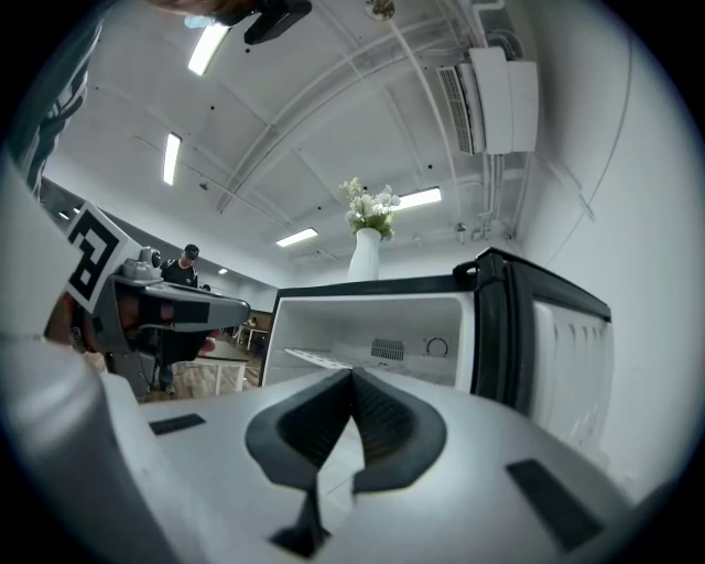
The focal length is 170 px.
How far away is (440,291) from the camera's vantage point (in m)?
0.170

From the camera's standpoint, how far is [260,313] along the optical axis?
486.9 cm

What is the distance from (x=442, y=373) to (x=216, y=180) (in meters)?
4.363

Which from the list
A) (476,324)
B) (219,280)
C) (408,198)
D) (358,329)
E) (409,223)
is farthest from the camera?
(219,280)

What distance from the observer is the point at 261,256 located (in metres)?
4.278

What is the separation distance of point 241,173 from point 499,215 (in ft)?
14.835

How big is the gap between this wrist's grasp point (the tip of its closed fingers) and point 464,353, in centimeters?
11.9

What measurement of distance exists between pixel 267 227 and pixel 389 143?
3400 mm

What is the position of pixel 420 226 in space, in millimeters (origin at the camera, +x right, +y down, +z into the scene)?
(1258, -1066, 2927)

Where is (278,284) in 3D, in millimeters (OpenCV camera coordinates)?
(-2238, 64, 4653)

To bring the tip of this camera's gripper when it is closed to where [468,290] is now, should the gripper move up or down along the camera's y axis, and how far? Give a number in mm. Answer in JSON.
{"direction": "up", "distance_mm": 45}

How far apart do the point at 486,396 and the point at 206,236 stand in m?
4.943

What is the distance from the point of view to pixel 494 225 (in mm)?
2264

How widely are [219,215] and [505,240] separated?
20.696 feet

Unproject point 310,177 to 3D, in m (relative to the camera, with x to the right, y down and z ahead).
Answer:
(-0.738, -1.770, 2.481)

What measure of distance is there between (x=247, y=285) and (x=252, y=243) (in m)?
1.769

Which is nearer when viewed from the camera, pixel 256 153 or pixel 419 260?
pixel 256 153

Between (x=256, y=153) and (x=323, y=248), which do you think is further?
(x=323, y=248)

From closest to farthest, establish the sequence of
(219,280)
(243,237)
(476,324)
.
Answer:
(476,324) < (243,237) < (219,280)

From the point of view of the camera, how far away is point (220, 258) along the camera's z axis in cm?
346.3

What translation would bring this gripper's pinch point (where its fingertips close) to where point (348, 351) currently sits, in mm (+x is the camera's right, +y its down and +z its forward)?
(-8, 144, 342)

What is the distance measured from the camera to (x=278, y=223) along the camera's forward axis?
3417mm

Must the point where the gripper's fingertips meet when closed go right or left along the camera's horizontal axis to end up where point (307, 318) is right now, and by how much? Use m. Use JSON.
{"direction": "left", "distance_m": 0.111}

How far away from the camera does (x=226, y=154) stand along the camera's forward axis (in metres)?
2.008

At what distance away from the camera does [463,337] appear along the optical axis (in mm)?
144

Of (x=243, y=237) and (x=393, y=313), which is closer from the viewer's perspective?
(x=393, y=313)

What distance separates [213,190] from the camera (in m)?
2.664
